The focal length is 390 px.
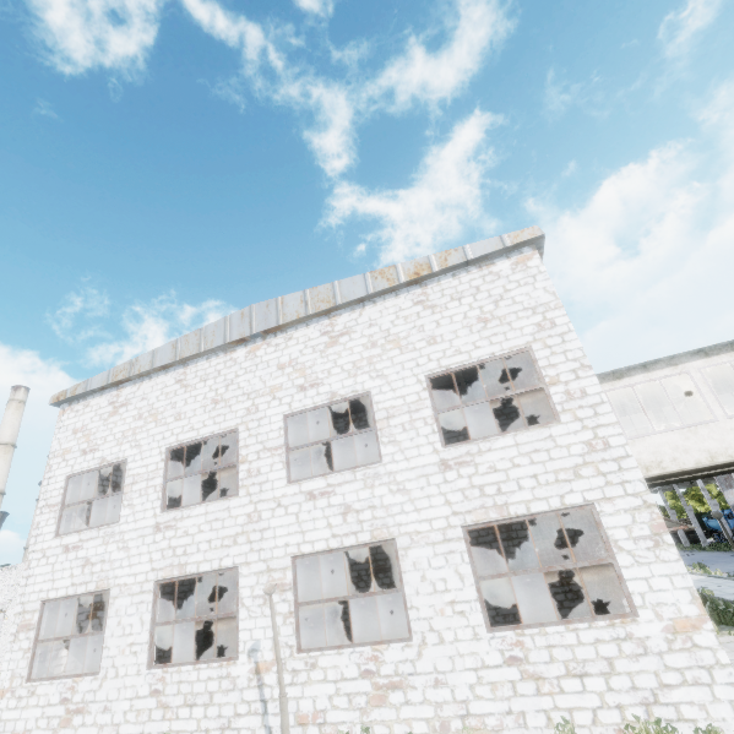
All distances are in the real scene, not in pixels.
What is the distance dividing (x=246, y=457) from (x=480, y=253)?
9.34 metres

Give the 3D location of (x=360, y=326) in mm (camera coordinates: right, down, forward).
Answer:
(-213, -1280, 12427)

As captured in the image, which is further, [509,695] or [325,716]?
[325,716]

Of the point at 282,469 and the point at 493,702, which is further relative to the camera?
the point at 282,469

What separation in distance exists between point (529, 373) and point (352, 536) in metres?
11.0

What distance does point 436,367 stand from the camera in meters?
11.0

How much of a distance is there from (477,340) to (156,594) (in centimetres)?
1169

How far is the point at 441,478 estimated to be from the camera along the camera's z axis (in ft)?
32.2

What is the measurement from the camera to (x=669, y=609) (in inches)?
297

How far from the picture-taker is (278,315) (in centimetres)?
1334

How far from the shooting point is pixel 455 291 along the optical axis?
11.8 meters

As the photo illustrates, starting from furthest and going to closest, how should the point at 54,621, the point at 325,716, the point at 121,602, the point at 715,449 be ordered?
the point at 54,621 → the point at 121,602 → the point at 715,449 → the point at 325,716

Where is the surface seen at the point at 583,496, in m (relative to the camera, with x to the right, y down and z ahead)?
(4.74, 2.85, 8.70)

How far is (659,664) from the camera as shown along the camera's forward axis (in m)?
7.29

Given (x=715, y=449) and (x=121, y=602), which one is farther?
(x=121, y=602)

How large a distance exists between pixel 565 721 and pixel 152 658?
10.1 metres

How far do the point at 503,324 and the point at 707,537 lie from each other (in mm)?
69151

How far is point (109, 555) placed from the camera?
12070mm

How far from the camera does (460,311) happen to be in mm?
11493

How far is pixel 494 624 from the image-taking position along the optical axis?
1591 cm

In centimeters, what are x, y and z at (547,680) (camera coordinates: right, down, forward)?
(349, 610, 769)

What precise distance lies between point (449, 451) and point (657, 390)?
9703 millimetres

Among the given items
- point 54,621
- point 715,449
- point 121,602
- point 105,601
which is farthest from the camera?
point 105,601
